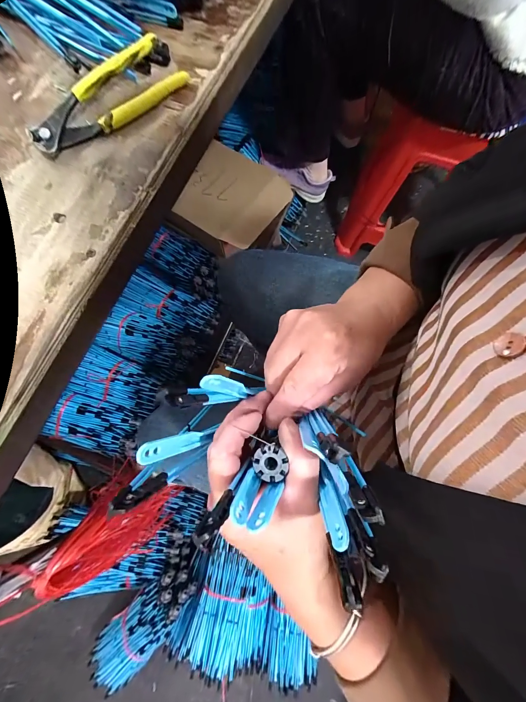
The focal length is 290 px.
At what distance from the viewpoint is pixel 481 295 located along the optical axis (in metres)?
0.16

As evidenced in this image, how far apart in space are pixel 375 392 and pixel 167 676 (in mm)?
1162

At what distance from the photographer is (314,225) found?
123.2cm

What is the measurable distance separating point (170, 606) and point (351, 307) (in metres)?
0.83

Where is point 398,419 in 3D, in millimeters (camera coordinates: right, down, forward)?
(100, 50, 211)

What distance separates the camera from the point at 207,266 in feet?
2.88

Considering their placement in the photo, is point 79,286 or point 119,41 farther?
point 119,41

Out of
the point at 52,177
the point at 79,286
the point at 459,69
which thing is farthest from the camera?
the point at 459,69

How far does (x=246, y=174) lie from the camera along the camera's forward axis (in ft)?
2.73

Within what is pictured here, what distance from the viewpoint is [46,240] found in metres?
0.26

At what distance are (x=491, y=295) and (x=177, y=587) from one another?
2.922ft

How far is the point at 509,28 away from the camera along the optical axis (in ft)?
1.52

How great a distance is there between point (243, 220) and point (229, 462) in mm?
793

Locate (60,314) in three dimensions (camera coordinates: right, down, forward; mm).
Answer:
(-173, -31, 245)

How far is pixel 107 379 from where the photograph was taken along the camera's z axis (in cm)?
72.2

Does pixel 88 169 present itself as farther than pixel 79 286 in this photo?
Yes

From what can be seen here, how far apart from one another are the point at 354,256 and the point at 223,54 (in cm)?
90.4

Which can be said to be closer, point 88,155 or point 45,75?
point 88,155

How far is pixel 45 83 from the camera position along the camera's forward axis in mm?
318

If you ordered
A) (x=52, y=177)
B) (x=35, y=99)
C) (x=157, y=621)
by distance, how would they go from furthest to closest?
1. (x=157, y=621)
2. (x=35, y=99)
3. (x=52, y=177)

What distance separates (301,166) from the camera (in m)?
0.93

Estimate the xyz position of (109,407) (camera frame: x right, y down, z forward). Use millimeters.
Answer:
(-395, 146, 738)

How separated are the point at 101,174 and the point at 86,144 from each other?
44 mm
